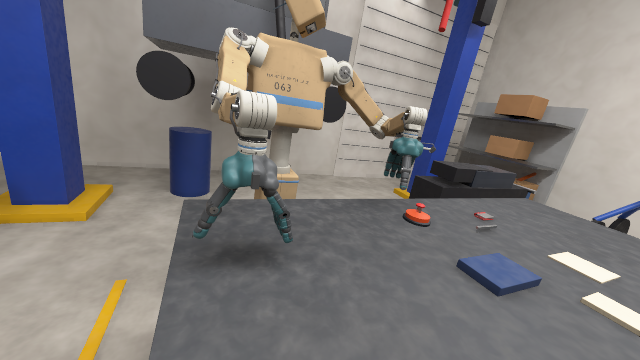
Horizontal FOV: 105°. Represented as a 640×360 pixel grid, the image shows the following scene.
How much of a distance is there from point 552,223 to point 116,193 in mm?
3724

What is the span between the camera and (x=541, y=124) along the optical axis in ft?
11.464

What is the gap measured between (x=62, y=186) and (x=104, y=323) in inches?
60.45

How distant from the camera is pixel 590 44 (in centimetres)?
398.4

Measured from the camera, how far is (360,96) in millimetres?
1234

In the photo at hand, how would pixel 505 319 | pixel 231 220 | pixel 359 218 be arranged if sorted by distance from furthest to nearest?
pixel 359 218, pixel 231 220, pixel 505 319

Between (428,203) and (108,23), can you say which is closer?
(428,203)

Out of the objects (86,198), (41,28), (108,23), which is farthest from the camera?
(108,23)

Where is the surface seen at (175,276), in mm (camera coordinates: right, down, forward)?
(-315, 211, 544)

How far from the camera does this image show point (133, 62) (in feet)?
10.432

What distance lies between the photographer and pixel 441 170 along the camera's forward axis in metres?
2.200

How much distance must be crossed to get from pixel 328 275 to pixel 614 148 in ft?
17.720

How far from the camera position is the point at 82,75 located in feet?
9.960

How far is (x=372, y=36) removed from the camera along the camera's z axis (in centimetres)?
420.7

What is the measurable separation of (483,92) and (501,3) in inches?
68.11

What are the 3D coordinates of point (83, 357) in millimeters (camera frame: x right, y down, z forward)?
(-1074, 806, 1132)

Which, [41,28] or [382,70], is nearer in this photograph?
[41,28]

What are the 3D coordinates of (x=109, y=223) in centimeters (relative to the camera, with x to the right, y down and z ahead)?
(-182.4, 37.7, 215.9)

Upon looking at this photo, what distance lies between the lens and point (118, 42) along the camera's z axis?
306.4 centimetres

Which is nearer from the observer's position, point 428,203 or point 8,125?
point 428,203

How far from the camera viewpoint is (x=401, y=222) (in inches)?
40.42

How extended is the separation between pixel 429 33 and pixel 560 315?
521.1cm

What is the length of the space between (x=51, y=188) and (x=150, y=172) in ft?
4.454
